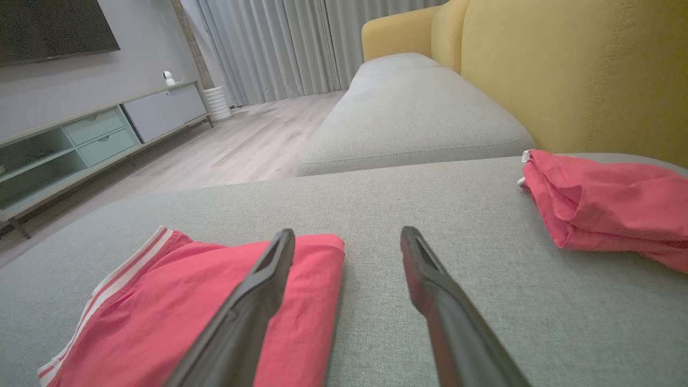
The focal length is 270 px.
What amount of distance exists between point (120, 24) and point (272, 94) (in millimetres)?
1766

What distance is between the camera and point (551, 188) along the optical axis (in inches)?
8.79

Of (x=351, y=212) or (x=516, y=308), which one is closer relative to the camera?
(x=516, y=308)

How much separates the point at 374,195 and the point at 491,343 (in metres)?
0.29

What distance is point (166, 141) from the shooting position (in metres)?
2.79

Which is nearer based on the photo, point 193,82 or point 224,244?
point 224,244

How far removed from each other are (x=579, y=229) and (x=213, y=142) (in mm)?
2622

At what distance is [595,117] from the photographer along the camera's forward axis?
452 mm

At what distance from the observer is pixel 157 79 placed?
255.2 centimetres

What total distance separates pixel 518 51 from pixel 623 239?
0.70 m

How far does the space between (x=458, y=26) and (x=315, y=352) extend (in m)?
1.68

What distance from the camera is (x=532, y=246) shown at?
0.23 metres

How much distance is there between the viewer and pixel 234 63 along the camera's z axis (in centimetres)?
353.5

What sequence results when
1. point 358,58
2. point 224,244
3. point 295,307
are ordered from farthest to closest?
1. point 358,58
2. point 224,244
3. point 295,307

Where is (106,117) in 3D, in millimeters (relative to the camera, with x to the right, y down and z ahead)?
(-1688, -690, 1811)

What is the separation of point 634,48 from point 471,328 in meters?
0.59

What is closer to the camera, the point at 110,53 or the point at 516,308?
the point at 516,308

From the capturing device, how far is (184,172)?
71.46 inches

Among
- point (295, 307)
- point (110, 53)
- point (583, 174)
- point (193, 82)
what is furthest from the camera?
point (193, 82)

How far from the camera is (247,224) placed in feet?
1.10

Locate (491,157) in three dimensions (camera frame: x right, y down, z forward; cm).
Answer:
(30.0, -11.8, 53.8)

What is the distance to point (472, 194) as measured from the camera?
1.017ft

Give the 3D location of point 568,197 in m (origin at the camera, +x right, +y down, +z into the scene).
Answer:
(0.178, -0.014, 0.206)
